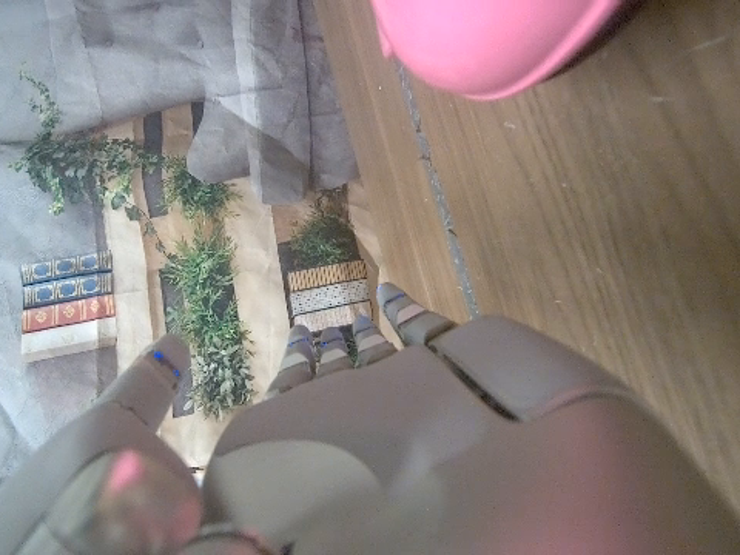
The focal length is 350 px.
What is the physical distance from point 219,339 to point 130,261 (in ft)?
0.59

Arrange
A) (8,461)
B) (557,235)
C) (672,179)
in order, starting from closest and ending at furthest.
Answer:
(672,179), (557,235), (8,461)

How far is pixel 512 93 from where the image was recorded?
0.10 metres

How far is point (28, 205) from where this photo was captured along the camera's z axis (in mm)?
471

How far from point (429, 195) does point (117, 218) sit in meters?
0.47

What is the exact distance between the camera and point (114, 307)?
46.9cm

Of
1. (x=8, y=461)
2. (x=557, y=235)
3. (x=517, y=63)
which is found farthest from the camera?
(x=8, y=461)

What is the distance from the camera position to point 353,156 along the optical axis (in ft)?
1.86

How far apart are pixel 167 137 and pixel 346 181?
0.983 feet

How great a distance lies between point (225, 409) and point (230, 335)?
0.10 m

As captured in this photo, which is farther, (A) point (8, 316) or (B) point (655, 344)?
(A) point (8, 316)

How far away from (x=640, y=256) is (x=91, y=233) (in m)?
0.63

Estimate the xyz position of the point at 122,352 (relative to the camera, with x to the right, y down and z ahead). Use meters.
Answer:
(-0.367, 0.102, 0.461)

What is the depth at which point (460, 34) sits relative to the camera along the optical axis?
89 mm

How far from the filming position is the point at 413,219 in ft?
1.18

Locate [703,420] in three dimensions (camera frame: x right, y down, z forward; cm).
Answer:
(10.7, 4.3, 12.9)

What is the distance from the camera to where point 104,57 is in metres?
0.54

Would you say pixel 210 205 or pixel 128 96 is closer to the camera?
pixel 210 205

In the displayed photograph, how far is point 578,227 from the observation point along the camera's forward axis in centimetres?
15.9

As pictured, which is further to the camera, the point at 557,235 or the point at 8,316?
the point at 8,316

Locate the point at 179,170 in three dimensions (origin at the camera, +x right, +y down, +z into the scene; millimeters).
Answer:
(-297, -153, 502)

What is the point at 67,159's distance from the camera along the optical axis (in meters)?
0.48

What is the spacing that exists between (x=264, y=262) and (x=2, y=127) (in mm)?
514
